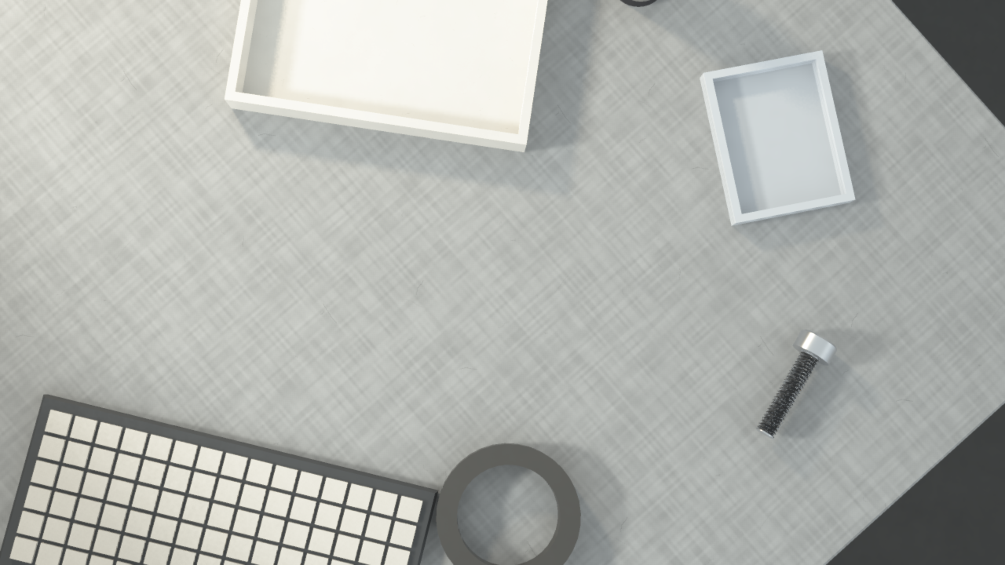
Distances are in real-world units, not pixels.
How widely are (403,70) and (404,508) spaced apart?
0.33 m

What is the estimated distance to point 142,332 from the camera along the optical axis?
1036mm

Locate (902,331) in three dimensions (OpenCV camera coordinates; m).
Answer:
(0.307, 0.038, 1.055)

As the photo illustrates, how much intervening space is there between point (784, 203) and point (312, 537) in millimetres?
437

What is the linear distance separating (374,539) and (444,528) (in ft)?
0.17

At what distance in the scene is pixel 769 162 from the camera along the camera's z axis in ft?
3.48

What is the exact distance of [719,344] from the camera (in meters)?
1.05

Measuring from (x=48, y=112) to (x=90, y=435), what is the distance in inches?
9.79

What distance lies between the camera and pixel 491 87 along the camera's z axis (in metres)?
1.06

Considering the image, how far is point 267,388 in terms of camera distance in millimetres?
1036

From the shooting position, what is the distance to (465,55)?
3.476ft

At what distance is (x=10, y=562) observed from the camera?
3.297ft

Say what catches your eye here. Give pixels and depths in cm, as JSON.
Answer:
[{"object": "tray", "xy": [776, 137], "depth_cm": 106.2}, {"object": "keyboard", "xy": [197, 500], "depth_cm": 101.0}]

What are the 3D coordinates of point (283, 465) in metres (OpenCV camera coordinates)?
(-0.162, 0.136, 1.017)

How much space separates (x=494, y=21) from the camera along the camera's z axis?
41.84 inches
